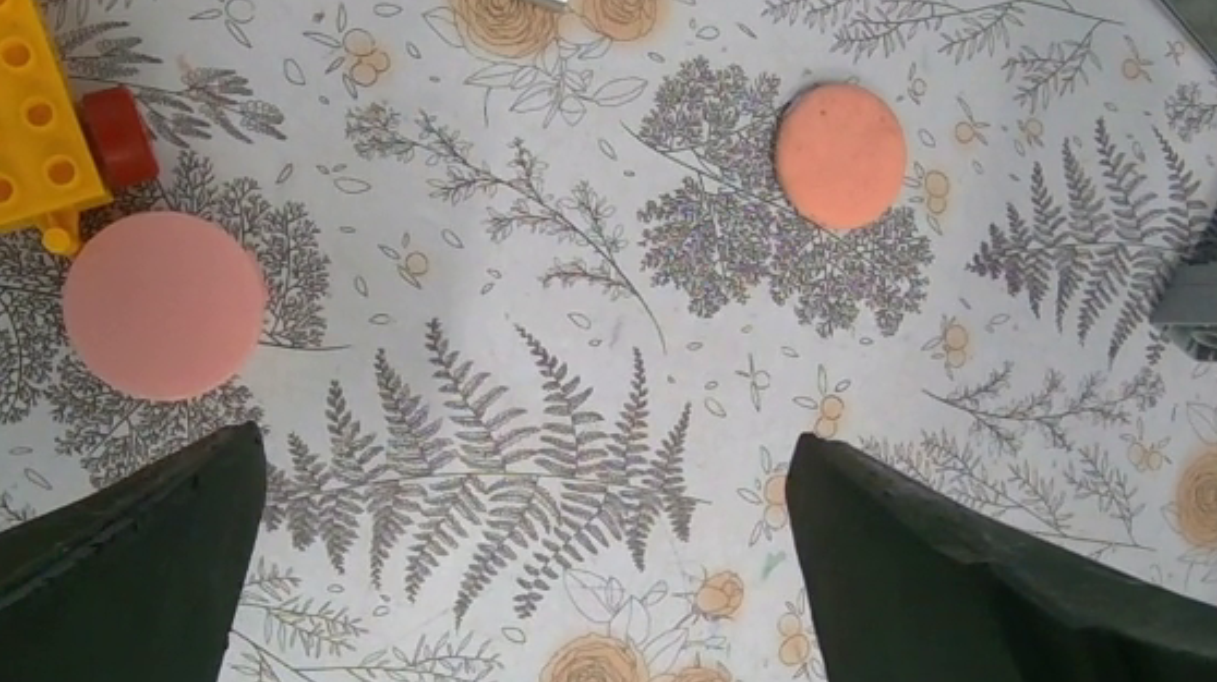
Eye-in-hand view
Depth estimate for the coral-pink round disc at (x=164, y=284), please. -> around 267 millimeters
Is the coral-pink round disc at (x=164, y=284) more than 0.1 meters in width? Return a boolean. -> false
